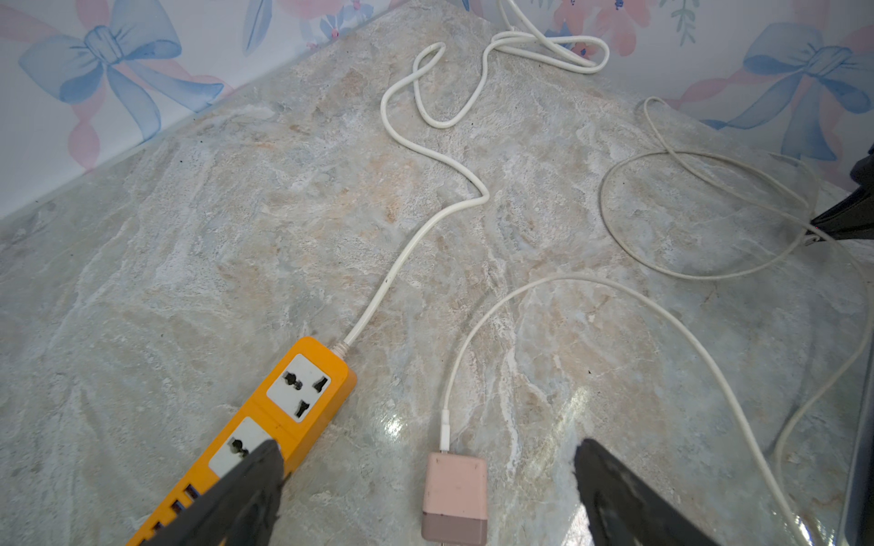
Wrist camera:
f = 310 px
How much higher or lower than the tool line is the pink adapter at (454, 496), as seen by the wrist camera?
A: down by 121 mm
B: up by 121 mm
A
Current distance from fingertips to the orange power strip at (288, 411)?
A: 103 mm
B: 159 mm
B
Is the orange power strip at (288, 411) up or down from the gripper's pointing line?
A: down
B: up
A
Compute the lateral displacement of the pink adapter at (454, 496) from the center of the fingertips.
right by 16 mm
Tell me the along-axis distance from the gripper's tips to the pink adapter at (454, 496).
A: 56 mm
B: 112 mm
A
